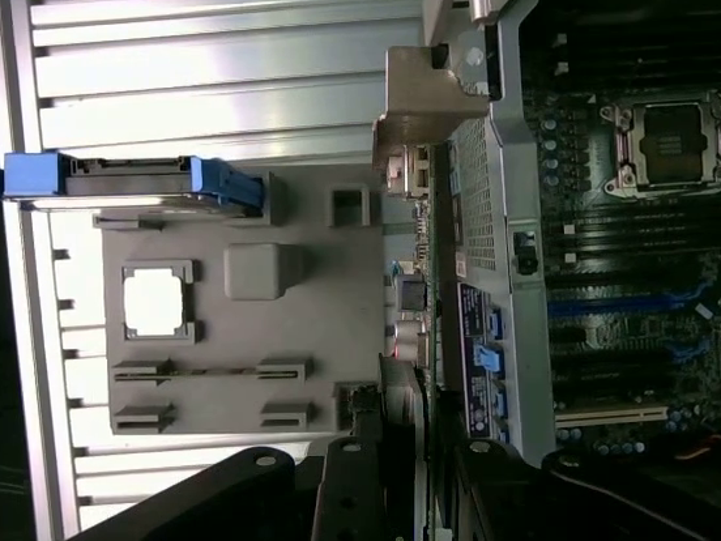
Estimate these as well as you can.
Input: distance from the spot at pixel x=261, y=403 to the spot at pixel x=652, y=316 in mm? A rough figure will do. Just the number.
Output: 306
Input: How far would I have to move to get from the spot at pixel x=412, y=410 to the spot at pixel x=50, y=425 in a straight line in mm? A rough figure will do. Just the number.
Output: 396
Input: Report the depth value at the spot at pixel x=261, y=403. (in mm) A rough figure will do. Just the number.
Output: 405
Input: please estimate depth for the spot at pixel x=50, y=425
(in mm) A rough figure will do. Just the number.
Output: 421
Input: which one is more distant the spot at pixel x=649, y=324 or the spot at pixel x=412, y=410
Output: spot at pixel x=649, y=324
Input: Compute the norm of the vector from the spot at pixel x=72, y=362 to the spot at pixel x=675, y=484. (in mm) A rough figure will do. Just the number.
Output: 463
